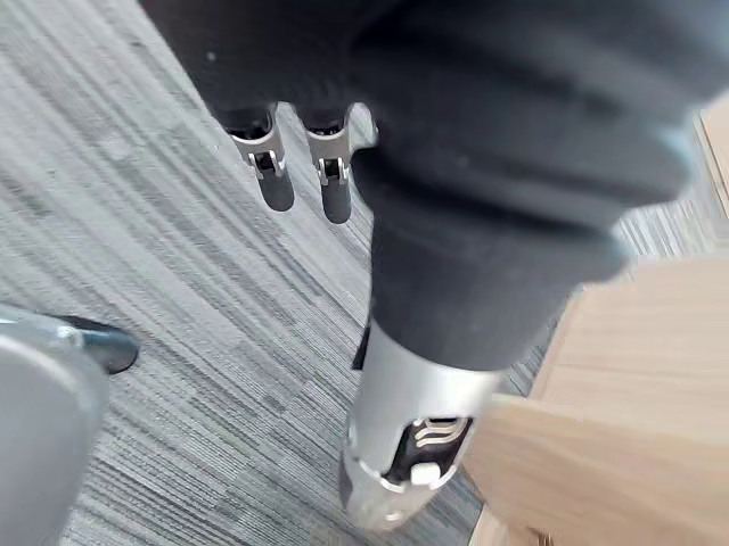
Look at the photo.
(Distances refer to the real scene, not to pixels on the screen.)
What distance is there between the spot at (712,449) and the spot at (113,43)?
Around 94.8cm.
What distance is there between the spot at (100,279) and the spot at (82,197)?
Around 12.1cm.
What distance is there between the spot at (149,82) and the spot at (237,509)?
Around 71.3cm.
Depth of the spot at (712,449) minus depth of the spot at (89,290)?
Roughly -14.7cm.
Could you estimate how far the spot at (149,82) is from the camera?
I'd estimate 56.1cm.
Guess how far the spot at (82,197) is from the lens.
49.6cm, roughly.
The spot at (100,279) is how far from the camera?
It's about 49.8cm away.
